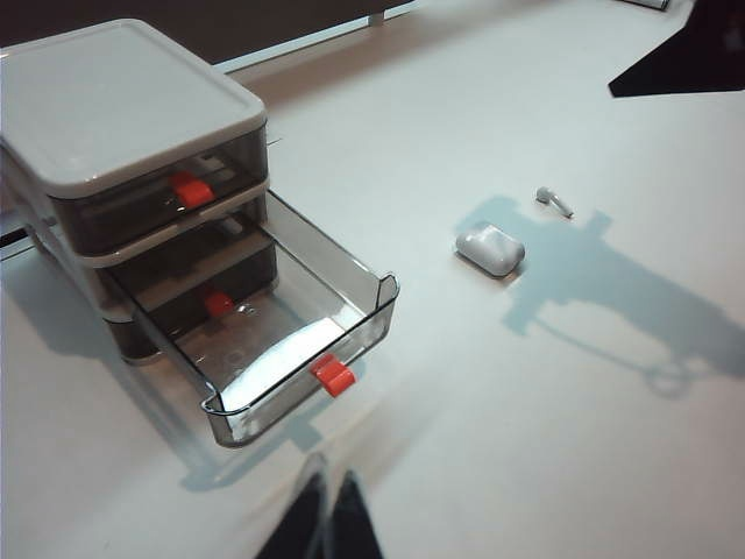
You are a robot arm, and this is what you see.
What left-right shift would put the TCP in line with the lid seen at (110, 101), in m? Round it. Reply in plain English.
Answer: To line the gripper up with the lid seen at (110, 101), it needs to move 0.15 m to the left.
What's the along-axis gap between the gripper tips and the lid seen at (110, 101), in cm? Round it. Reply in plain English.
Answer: Along the gripper's pointing direction, the lid seen at (110, 101) lies ahead of the fingertips by 26 cm.
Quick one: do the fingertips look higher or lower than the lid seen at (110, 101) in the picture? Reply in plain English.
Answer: The fingertips are lower in the picture.
